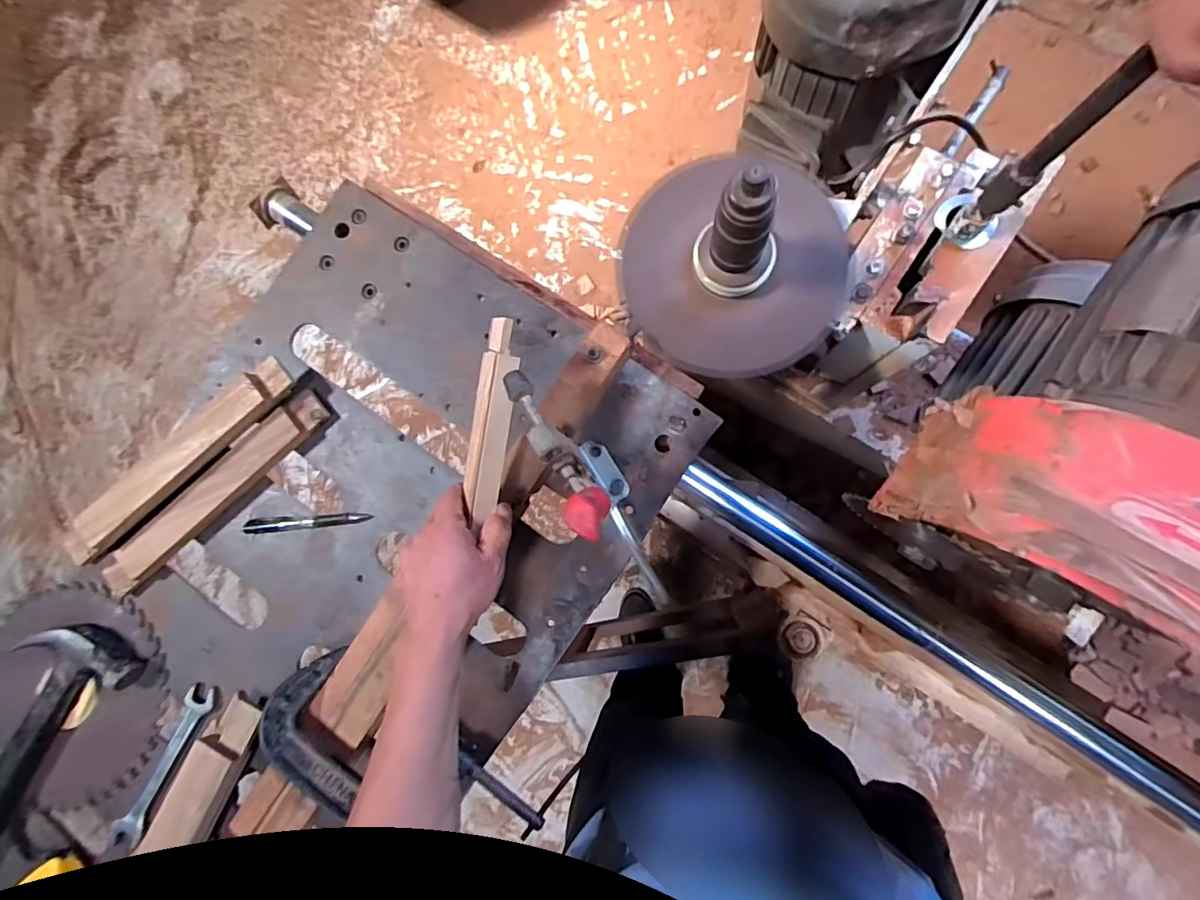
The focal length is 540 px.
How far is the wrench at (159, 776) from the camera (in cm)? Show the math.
Edges: (209, 685), (118, 846)
True size across the view ≈ 19.5 cm
Size in the image = √((209 - 118)² + (846 - 685)²) = 185 px
Distance = focal length × true size / size in the image = 540 × 19.5 / 185 = 56.9 cm
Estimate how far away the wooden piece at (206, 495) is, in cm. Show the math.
Edges: (114, 591), (331, 387)
True size across the view ≈ 32.5 cm
Size in the image = √((331 - 114)² + (591 - 387)²) = 298 px
Distance = focal length × true size / size in the image = 540 × 32.5 / 298 = 58.9 cm
